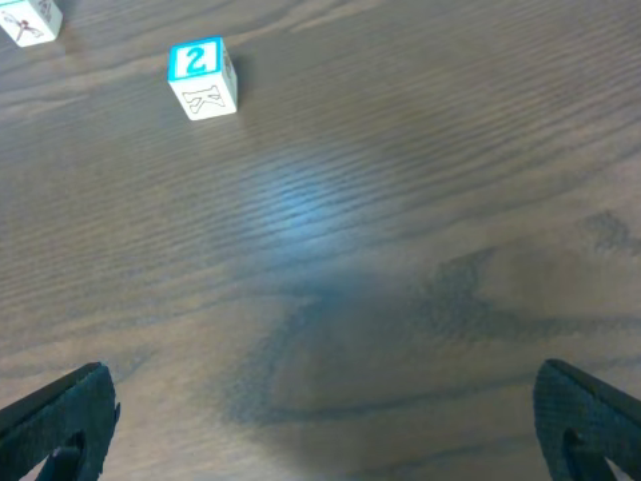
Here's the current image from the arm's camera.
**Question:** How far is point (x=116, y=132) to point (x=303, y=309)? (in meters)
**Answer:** 0.161

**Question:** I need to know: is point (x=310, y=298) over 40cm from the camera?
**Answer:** no

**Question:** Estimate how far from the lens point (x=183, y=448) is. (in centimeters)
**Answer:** 17.5

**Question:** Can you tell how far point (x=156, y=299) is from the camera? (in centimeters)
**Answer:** 20.5

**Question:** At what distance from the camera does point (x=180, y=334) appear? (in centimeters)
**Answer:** 19.6

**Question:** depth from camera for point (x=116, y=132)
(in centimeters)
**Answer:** 25.7

